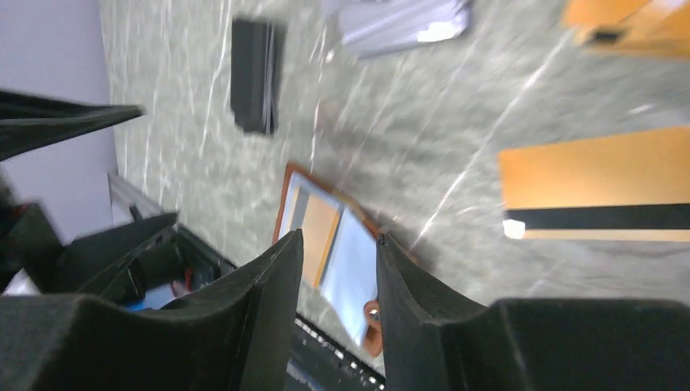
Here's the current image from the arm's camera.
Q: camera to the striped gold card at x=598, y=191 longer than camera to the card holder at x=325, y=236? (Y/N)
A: N
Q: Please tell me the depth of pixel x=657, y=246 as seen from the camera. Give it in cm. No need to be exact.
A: The camera is 17 centimetres from pixel x=657, y=246.
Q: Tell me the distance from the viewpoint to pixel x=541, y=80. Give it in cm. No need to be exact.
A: I'd say 19 centimetres.
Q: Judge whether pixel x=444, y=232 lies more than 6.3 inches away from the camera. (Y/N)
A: Y
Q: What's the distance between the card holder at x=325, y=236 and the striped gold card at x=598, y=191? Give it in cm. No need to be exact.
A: That's roughly 20 centimetres.
